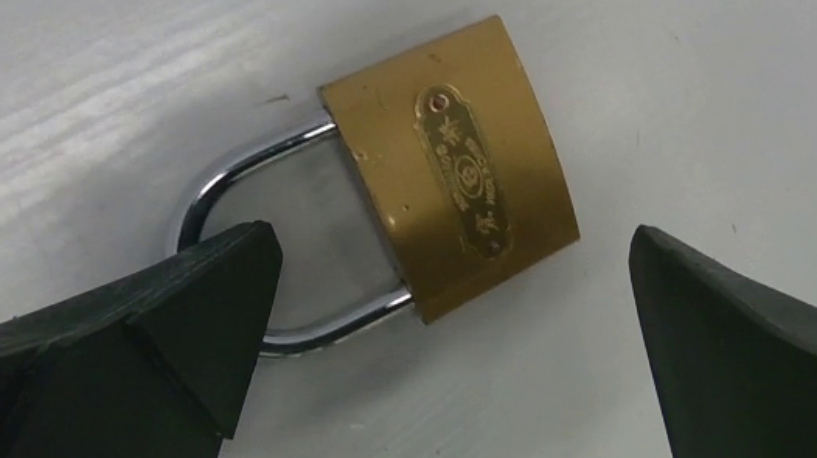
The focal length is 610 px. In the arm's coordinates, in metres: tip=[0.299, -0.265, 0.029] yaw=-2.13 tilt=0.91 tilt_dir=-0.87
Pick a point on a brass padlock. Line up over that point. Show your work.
Brass padlock: pixel (460, 170)
Going straight down, the gripper lands at: (446, 231)
Error right in the picture ≈ 0.003 m
Error up in the picture ≈ 0.016 m
Picture right, in the arm's axes = (cos(yaw), sin(yaw)) = (cos(-2.13), sin(-2.13)) = (-0.531, -0.848)
Picture up, in the arm's axes = (-sin(yaw), cos(yaw)) = (0.848, -0.531)
Move = error right × picture right + error up × picture up = 0.003 × (-0.531, -0.848) + 0.016 × (0.848, -0.531) = (0.012, -0.011) m
New position = tip + move = (0.299, -0.265) + (0.012, -0.011) = (0.311, -0.276) m
Distance to move = √(0.012² + (-0.011)²) = 0.016 m
Lined up before the move (within 0.02 m)? 0.016 < 0.02, so yes
